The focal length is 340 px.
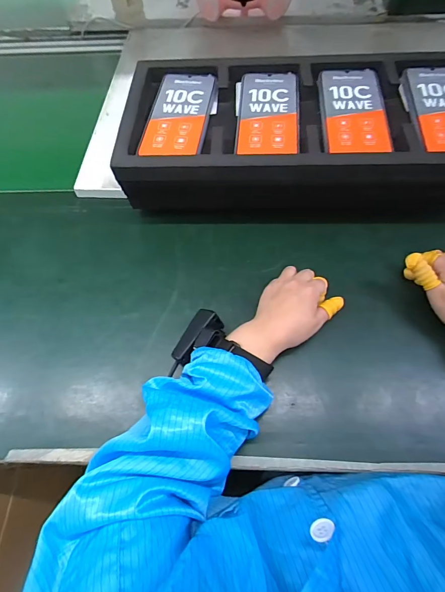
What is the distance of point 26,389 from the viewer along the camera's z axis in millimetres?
419

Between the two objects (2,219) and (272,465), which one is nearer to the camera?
(272,465)

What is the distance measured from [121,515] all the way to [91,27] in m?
0.930

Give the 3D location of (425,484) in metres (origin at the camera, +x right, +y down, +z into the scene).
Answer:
(0.179, 0.167, 0.298)

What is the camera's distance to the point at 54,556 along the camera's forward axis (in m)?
0.285

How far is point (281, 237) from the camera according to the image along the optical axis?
49.1 cm

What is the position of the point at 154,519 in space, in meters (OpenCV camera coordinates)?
(-0.056, 0.184, 0.277)

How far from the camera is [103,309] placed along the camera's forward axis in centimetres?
46.1

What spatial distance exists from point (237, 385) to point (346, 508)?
13.5cm

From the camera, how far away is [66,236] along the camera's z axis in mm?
507

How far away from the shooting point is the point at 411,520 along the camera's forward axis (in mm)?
263

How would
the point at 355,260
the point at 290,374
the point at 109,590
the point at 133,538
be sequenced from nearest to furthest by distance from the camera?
the point at 109,590 < the point at 133,538 < the point at 290,374 < the point at 355,260

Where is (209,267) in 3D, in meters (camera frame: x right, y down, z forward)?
(-0.018, -0.041, 0.475)

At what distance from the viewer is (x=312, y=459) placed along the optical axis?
0.371 metres

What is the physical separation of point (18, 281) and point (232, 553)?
436 millimetres

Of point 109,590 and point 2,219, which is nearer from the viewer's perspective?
point 109,590

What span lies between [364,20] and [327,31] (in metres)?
0.093

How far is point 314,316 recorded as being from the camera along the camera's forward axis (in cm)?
39.0

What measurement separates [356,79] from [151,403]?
492mm

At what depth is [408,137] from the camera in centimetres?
40.2

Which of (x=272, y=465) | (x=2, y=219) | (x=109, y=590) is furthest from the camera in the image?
(x=2, y=219)

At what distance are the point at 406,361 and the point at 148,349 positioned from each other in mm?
316

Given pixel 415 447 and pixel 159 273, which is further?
pixel 159 273
